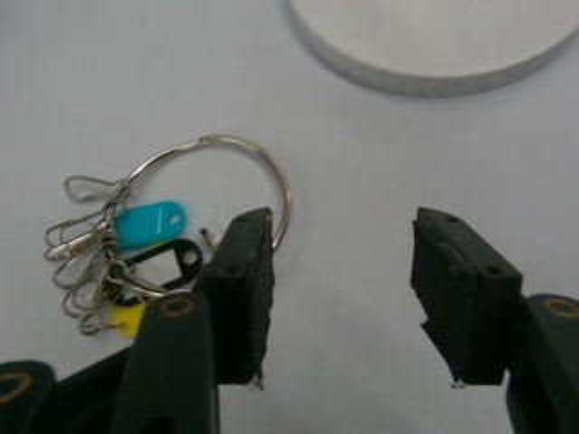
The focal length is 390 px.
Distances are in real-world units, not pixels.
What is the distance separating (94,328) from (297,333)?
93 mm

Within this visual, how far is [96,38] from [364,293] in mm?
220

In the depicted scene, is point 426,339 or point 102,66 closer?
point 426,339

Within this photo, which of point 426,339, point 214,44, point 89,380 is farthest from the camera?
point 214,44

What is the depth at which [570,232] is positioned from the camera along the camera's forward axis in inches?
6.50

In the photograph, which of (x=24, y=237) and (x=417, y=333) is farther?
(x=24, y=237)

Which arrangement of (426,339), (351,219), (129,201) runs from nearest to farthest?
(426,339) → (351,219) → (129,201)

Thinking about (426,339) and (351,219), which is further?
(351,219)

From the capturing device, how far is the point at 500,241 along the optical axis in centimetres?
16.9

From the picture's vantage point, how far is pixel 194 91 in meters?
0.221

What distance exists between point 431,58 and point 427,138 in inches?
1.53

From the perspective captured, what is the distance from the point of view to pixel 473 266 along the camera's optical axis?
7.3cm

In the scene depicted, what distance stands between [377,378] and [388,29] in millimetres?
167

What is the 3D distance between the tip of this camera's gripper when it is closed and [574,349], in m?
0.064

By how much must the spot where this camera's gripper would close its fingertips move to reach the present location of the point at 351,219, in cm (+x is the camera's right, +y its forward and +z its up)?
(1.5, 7.2, 0.5)

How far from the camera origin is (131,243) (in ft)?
0.630

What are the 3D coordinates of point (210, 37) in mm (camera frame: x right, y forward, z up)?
(-45, 231, 105)

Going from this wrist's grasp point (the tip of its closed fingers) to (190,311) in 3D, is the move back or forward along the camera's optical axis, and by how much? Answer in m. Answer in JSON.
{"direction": "back", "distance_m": 0.043}

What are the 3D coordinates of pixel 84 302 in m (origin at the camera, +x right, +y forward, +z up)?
(-0.098, 0.194, -0.041)

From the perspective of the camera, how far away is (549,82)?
18.7 cm

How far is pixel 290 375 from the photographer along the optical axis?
0.553 ft

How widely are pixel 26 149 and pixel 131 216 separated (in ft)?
0.280

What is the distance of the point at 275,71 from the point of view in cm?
21.6

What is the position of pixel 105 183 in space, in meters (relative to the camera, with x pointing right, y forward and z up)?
(-0.096, 0.212, 0.018)

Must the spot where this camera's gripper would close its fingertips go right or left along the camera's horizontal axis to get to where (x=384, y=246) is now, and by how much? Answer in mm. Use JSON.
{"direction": "right", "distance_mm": 29}

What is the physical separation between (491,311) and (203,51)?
0.213 metres

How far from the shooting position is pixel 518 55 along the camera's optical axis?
0.591 ft
